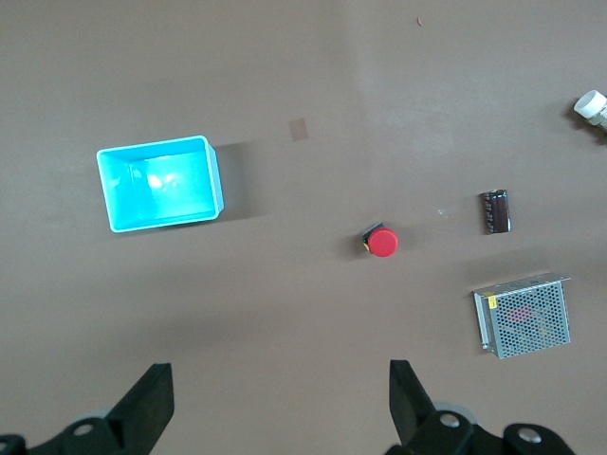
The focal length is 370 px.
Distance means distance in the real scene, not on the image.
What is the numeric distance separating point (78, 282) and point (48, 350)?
12.0 centimetres

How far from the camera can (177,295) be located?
56.1cm

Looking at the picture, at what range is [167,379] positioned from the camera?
144mm

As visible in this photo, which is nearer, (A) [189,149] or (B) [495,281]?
(A) [189,149]

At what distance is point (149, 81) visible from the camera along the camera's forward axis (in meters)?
0.528

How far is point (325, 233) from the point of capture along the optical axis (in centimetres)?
55.4

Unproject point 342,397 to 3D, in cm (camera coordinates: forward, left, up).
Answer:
(58.2, -5.8, -26.4)

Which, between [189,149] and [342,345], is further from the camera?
[342,345]

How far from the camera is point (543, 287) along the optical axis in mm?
530

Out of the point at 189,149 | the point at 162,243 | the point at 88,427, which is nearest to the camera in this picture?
the point at 88,427

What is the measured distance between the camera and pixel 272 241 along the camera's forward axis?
0.554m

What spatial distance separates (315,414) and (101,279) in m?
0.396

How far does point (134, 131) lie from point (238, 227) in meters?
0.207

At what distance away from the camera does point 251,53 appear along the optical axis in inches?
20.68

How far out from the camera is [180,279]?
0.559 meters

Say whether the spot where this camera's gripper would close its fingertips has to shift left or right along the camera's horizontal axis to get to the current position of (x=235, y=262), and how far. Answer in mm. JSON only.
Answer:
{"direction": "left", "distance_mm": 97}

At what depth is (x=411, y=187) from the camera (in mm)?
548

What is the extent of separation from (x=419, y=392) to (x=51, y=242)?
60.3 centimetres

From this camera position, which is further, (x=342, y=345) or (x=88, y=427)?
(x=342, y=345)

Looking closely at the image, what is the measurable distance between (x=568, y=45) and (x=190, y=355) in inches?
28.72

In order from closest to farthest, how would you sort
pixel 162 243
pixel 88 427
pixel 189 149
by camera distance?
pixel 88 427, pixel 189 149, pixel 162 243

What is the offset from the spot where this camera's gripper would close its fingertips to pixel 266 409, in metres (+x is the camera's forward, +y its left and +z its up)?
(0.418, 0.054, -0.222)

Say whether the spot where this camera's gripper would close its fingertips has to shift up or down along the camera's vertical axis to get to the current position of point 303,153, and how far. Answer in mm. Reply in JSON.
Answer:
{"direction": "up", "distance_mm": 178}

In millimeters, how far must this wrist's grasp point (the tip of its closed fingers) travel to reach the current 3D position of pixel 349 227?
402

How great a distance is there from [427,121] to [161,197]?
408 mm

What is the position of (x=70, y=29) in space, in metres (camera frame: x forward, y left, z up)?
(0.519, 0.336, 0.287)

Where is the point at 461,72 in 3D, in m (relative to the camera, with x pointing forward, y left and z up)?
(0.531, -0.225, 0.232)
